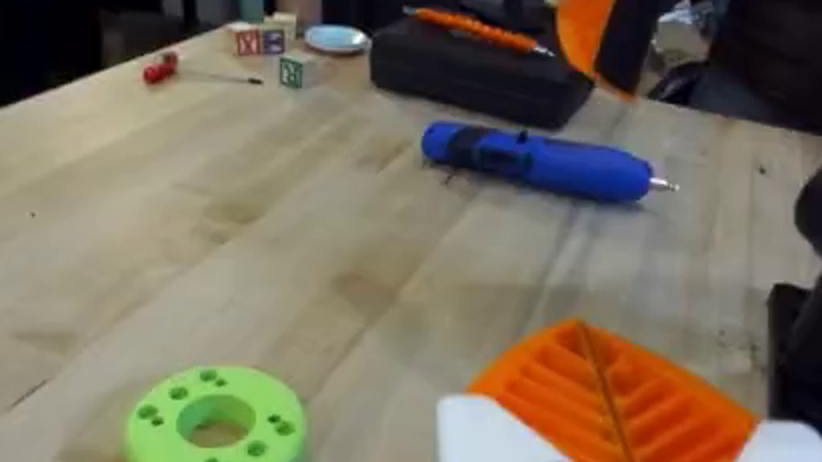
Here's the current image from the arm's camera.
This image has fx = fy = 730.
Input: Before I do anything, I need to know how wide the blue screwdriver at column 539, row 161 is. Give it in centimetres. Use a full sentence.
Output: The real-world width of the blue screwdriver at column 539, row 161 is close to 4.5 cm.
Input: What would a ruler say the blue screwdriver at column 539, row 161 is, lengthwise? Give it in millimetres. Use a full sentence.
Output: The length of the blue screwdriver at column 539, row 161 is about 235 mm.
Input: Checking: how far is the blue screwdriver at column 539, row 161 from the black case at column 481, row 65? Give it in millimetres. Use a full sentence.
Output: Between the blue screwdriver at column 539, row 161 and the black case at column 481, row 65, the distance is 187 mm.
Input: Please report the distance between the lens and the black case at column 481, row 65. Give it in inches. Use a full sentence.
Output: From the lens, the black case at column 481, row 65 is about 30.4 in away.
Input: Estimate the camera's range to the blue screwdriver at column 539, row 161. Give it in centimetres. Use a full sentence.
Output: The distance between the lens and the blue screwdriver at column 539, row 161 is 64.0 cm.
